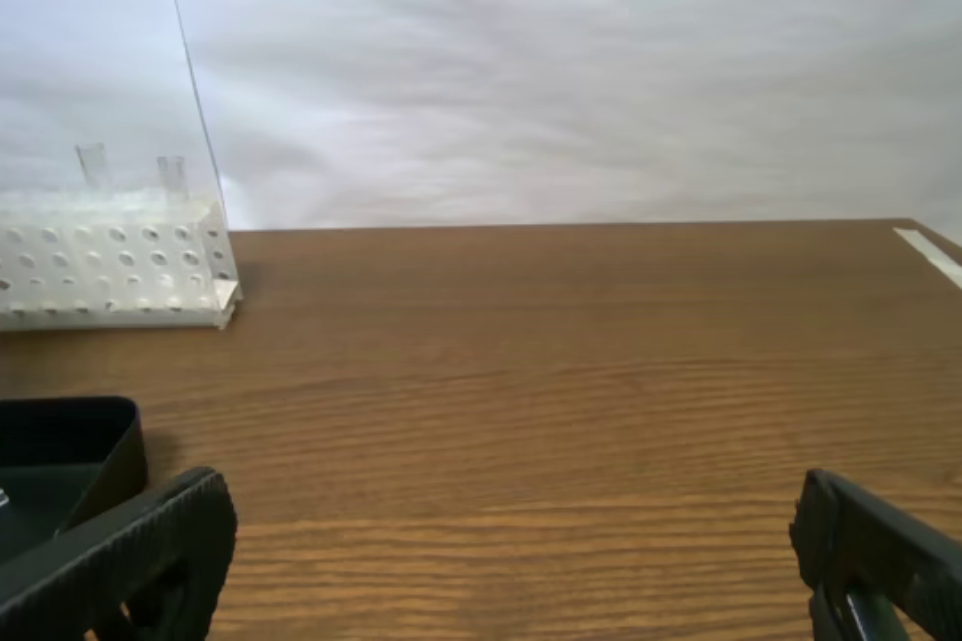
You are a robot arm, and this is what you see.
Which way should the black tray at x=54, y=446 be pushed to move it toward the nearest side edge of the photo, right or left?
Answer:
Left.
In a vertically flipped version of this photo, is the black tray at x=54, y=446 on the left or right?
Answer:
Left.
